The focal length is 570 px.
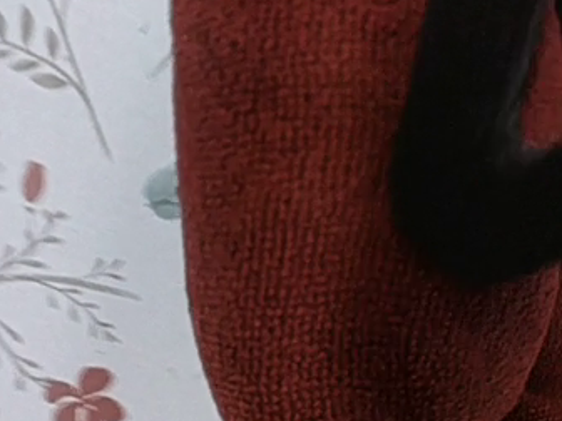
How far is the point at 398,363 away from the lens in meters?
0.063

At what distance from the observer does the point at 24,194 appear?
0.371 ft

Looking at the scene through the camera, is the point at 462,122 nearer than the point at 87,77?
Yes

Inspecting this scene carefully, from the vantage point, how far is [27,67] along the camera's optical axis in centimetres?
11.2

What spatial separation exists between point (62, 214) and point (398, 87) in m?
0.081

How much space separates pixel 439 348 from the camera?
2.51 inches

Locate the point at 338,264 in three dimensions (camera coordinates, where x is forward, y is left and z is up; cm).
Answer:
(6.2, -0.6, -0.6)

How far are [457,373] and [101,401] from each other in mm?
82

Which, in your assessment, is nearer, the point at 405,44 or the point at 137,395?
the point at 405,44

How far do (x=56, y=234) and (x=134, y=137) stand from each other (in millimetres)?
26

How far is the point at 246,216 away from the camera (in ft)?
0.212

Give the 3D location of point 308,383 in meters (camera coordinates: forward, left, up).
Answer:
(0.063, -0.003, -0.020)

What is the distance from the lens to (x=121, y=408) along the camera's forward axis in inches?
4.56

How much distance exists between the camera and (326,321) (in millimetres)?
62

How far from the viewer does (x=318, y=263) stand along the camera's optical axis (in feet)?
0.203

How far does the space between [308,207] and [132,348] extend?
70 millimetres

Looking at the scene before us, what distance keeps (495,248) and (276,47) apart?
3.3 centimetres

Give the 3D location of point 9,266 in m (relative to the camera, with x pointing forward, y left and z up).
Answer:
(0.113, 0.058, -0.013)

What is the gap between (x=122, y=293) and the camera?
115 millimetres

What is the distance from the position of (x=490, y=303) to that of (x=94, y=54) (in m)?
0.092
